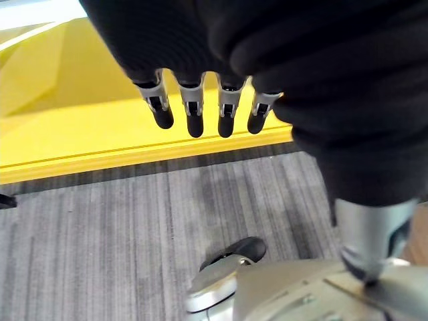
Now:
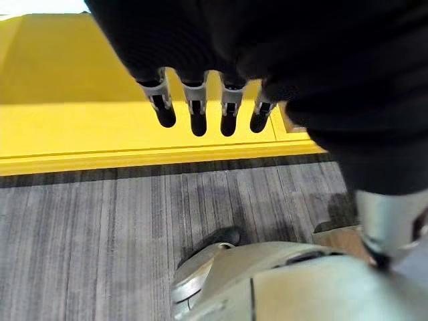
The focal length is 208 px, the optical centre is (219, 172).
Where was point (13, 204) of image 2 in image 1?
[79, 201]
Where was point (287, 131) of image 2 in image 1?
hidden
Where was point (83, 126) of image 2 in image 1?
[141, 121]
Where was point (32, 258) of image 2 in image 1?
[102, 249]
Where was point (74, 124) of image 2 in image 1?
[132, 120]
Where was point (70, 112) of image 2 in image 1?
[127, 109]
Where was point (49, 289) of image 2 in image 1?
[120, 277]
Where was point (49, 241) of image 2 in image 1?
[115, 233]
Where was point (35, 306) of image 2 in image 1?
[109, 293]
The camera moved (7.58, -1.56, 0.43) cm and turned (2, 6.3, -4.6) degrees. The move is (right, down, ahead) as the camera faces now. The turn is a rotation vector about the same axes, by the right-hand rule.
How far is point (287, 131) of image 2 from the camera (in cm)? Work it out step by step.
Same point in image 1: hidden, so can't triangulate
Estimated depth: about 49.0 cm
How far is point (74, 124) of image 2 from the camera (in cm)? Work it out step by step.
Same point in image 1: (132, 120)
Lens distortion: small
Corrected for the turn = (132, 120) rotated by (-2, -6.3, 4.6) degrees = (109, 117)
Shift in x = 109 - 74 = 35 px
Pixels from centre = 109 - 219 = -110 px
Depth = (focal length * move right - pixels from centre * move ahead) / shift = (208 * 7.58 - (-110) * 0.43) / 35 = (1576.64 - (-47.3)) / 35 = 1623.94 / 35 = 46.4 cm
